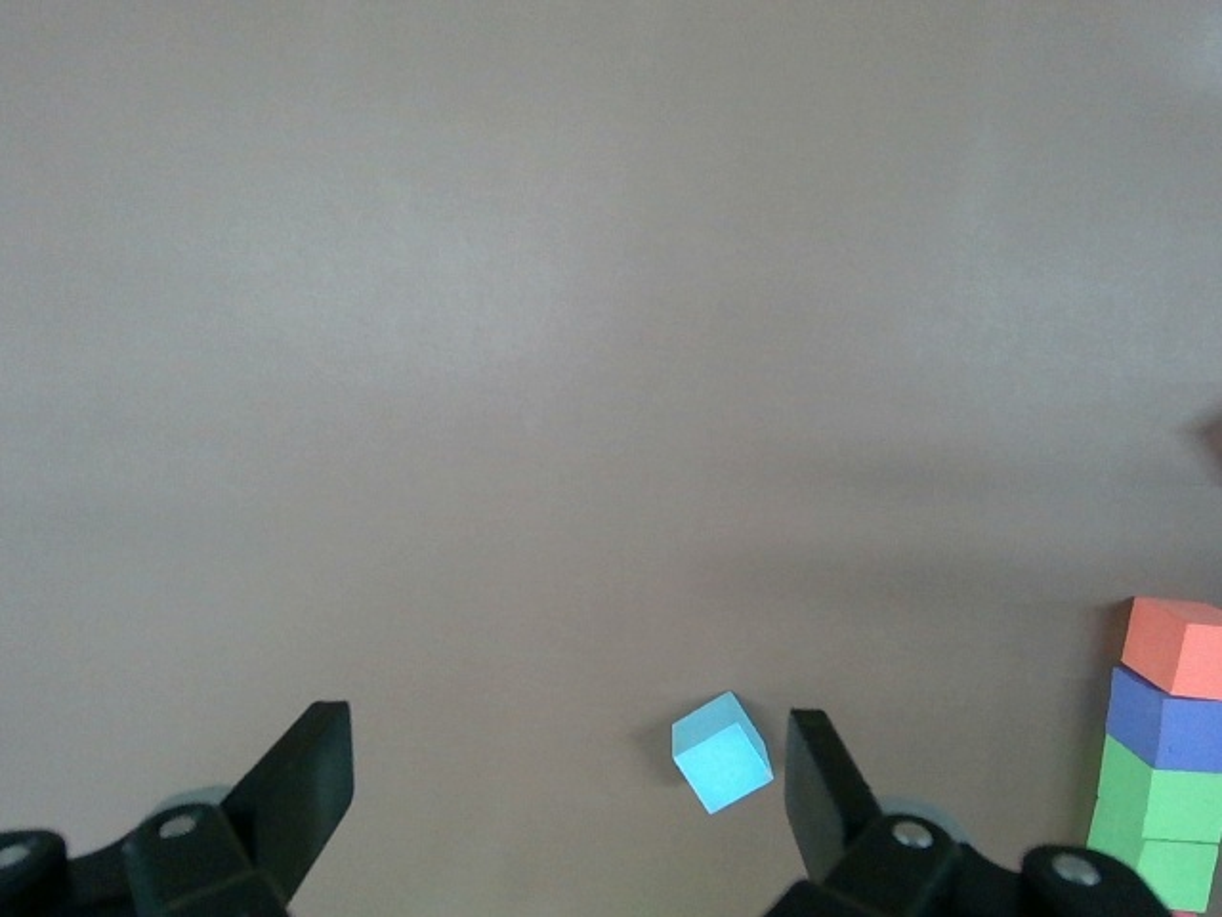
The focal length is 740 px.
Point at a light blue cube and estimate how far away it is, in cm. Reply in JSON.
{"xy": [720, 753], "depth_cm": 59.8}
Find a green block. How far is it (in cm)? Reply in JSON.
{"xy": [1152, 788], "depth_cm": 58.7}
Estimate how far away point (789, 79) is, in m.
0.58
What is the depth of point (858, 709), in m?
0.65
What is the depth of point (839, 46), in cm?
57.6
